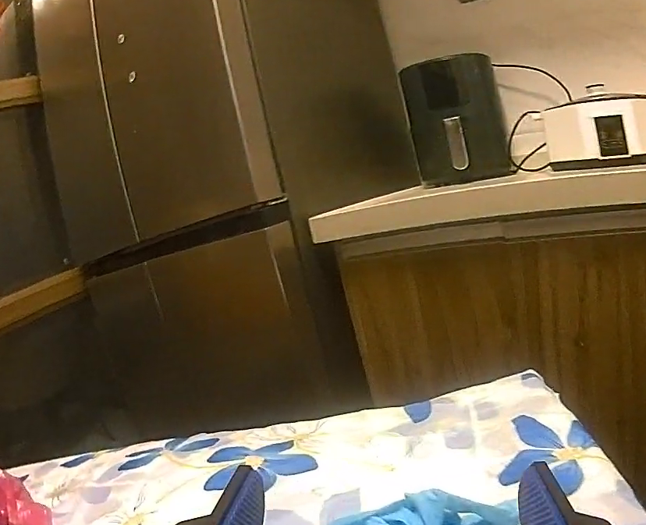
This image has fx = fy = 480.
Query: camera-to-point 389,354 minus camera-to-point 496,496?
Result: 62.8 centimetres
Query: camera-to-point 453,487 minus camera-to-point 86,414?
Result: -93.3 centimetres
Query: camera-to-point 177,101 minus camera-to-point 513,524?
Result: 61.0 centimetres
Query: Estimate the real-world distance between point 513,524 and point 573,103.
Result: 84.1 centimetres
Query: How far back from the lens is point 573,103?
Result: 81.5 centimetres
